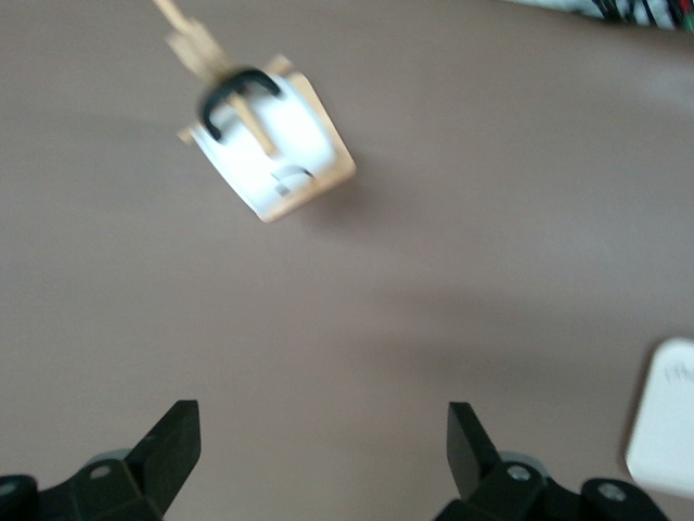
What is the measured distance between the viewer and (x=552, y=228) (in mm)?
618

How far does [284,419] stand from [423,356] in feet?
0.77

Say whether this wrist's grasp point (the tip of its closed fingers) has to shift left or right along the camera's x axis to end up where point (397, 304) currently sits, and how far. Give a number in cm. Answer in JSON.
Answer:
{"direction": "right", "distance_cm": 8.1}

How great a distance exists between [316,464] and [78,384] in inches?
15.31

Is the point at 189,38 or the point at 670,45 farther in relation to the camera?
the point at 670,45

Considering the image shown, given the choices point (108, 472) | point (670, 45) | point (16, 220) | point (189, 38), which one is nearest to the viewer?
point (108, 472)

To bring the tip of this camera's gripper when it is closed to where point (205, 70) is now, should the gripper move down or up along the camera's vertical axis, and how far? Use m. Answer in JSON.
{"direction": "up", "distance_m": 0.198}

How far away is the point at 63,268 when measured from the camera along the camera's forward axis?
0.64 meters

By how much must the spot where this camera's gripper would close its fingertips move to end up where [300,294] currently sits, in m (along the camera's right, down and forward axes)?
(-0.064, -0.018, 0.468)

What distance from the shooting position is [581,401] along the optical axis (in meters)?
0.63

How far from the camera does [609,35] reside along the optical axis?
598 millimetres

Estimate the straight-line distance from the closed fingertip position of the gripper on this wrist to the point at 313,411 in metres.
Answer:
0.51

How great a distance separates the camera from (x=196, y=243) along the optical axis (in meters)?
0.63

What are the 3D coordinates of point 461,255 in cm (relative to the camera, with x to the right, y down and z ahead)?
(16.5, -1.4, 62.4)

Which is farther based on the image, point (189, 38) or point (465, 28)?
point (465, 28)

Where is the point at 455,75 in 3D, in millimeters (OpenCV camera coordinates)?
(153, -276, 608)

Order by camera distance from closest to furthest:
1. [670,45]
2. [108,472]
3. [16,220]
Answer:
1. [108,472]
2. [670,45]
3. [16,220]

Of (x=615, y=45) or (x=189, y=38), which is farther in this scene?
(x=615, y=45)

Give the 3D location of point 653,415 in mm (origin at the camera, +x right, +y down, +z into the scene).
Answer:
(454, 225, 625)

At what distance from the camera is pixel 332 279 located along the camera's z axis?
0.63m

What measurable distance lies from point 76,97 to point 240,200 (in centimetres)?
28.9

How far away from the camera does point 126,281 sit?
0.64 metres

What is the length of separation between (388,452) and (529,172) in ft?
1.54

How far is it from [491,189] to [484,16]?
0.813 ft

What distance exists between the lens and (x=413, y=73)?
60.9 centimetres

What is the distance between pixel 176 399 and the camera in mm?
645

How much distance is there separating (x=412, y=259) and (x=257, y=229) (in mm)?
235
